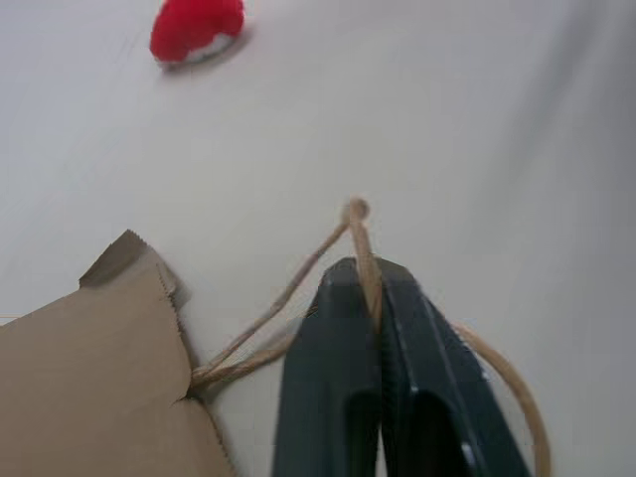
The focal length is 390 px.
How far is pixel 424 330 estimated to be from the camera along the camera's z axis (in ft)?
0.214

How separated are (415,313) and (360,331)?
0.011 meters

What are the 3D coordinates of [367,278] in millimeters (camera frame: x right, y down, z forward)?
(10, 7, 75)

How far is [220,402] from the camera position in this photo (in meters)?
0.118

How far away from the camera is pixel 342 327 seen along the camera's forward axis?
65 mm

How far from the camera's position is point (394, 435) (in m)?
0.063

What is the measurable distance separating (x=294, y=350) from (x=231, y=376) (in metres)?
0.065

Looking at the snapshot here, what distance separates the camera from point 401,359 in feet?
0.201

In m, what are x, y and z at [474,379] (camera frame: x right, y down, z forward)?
(0.025, 0.021, 0.060)

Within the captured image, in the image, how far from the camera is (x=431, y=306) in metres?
0.072

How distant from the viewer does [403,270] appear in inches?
3.18

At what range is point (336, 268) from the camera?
0.267 ft

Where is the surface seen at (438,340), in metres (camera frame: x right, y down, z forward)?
(0.020, 0.016, 0.064)

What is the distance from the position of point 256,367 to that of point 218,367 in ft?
0.044

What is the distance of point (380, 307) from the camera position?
0.236ft

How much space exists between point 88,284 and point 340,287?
14.0cm
